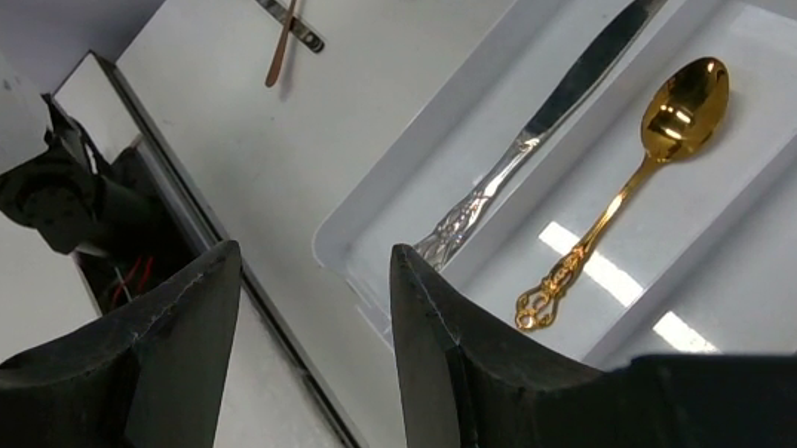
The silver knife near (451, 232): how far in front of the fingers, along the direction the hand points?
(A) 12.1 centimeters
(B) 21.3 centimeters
(A) 12.1 centimeters
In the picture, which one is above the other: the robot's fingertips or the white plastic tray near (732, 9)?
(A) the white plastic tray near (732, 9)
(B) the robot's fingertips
(A) the white plastic tray near (732, 9)
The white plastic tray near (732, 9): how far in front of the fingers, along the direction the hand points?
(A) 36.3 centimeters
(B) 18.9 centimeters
(B) 18.9 centimeters
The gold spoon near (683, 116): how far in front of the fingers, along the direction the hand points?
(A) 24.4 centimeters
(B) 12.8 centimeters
(B) 12.8 centimeters
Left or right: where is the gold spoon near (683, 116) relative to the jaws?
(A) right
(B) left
(A) right
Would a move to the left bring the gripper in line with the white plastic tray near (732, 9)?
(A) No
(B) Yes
(A) No
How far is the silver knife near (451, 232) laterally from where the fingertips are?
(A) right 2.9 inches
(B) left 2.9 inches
(A) right 2.9 inches
